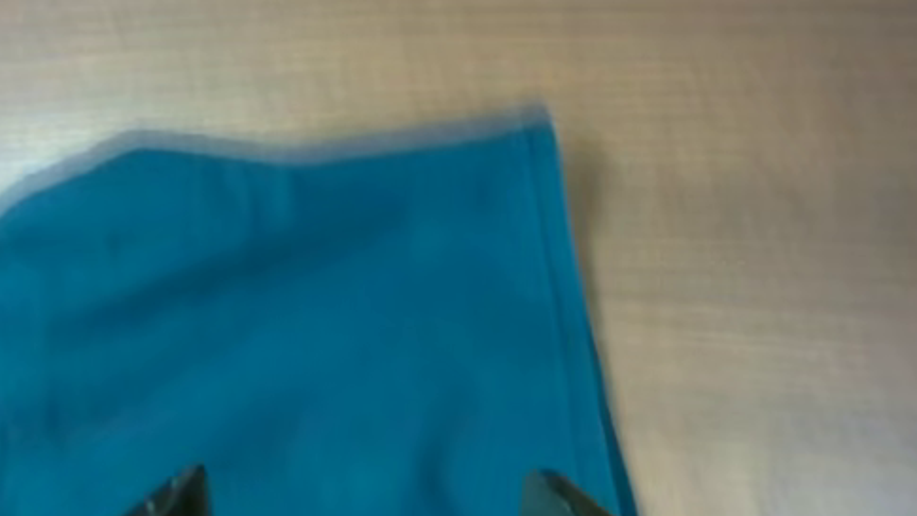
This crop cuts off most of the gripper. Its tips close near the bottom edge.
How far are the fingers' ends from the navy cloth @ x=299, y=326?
About 6.5 inches.
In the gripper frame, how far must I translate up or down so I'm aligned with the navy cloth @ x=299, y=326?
Down: 2.2 inches.
